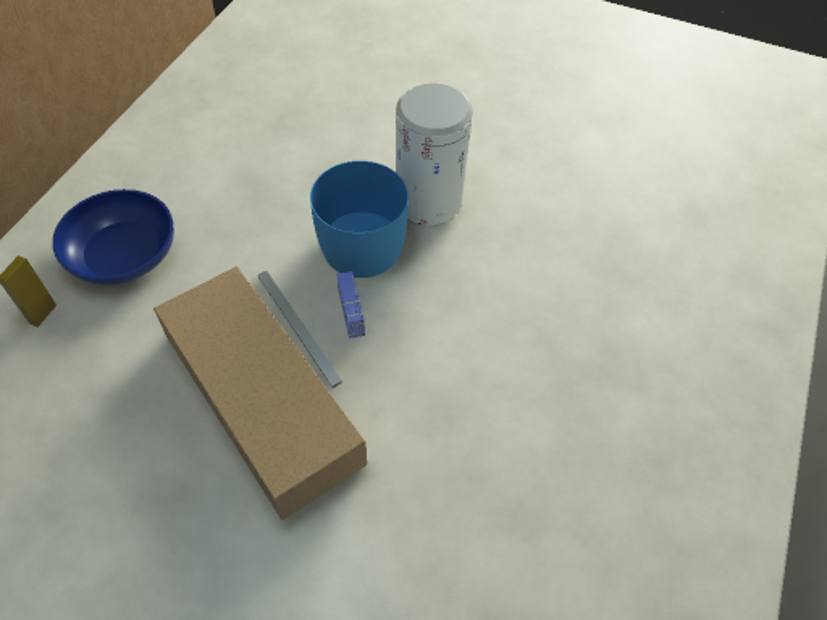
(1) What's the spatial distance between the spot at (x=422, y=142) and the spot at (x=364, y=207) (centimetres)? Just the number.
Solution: 10.9
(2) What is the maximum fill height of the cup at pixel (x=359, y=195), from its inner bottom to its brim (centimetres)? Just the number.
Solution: 6.3
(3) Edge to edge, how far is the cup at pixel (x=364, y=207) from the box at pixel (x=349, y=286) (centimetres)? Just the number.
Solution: 0.7
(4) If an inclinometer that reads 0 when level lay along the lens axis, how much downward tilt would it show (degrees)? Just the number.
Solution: 56
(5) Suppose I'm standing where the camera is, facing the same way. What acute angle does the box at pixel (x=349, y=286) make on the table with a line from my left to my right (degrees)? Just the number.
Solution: 77
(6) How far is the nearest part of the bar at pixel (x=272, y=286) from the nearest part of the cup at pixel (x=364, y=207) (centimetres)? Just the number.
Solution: 5.1
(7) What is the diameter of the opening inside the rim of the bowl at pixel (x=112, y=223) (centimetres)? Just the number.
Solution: 9.9
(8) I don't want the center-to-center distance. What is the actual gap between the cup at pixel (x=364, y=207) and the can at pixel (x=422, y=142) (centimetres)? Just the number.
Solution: 1.0
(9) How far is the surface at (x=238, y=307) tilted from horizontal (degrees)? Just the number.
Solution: 0
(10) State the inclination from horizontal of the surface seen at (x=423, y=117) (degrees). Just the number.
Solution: 1
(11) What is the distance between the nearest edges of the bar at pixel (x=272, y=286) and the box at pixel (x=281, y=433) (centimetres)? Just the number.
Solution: 1.4
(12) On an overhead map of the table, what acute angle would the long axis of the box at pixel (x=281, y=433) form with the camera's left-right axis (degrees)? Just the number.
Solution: 54
